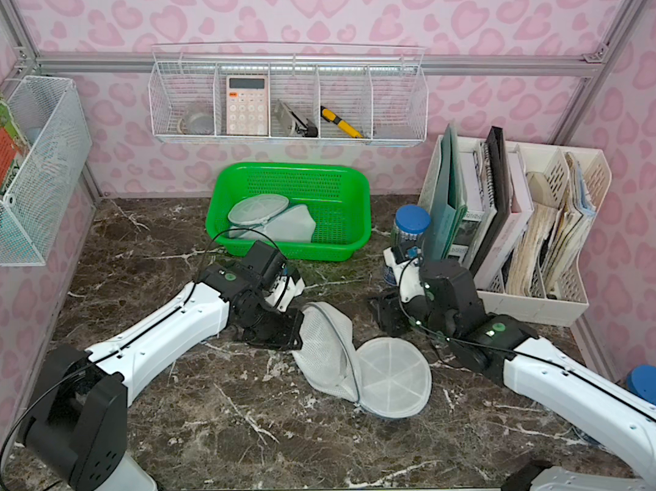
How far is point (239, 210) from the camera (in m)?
1.15
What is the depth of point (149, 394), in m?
0.89
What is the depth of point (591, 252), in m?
1.05
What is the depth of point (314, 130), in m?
0.94
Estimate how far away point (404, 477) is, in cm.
79.4
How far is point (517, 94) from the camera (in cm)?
104.9
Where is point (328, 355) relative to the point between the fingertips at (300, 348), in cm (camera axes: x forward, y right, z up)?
3.2, 5.2, -2.1
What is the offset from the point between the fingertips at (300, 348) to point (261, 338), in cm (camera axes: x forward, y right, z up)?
-8.6, -6.6, 3.8
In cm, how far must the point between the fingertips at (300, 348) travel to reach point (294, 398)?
12.6
